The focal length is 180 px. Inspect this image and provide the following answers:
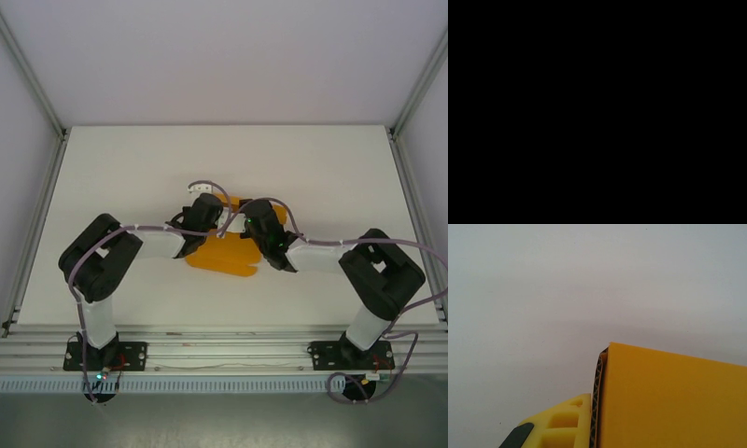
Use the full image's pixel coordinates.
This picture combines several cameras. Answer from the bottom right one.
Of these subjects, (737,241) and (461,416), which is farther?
(737,241)

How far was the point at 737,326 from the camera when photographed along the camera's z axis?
0.200 meters

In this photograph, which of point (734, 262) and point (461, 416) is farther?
point (734, 262)

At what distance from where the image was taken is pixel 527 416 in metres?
0.135

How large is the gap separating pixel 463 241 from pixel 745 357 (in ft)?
1.126

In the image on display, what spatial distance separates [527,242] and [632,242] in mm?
143

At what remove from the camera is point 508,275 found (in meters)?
0.203

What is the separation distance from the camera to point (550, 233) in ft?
0.814

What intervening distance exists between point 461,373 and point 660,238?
0.297 metres

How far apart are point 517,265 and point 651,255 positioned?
172 mm

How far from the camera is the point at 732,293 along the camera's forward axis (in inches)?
8.89

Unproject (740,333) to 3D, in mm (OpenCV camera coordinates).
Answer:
(156, -2, 195)

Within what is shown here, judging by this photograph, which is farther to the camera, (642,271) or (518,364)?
(642,271)

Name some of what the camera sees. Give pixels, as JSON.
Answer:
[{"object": "paper box", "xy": [672, 401]}]

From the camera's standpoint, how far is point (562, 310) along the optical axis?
186 millimetres

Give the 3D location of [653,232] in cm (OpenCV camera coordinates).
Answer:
(8.8, -15.7, 27.6)

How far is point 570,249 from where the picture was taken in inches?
9.30

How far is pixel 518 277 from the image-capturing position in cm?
20.3
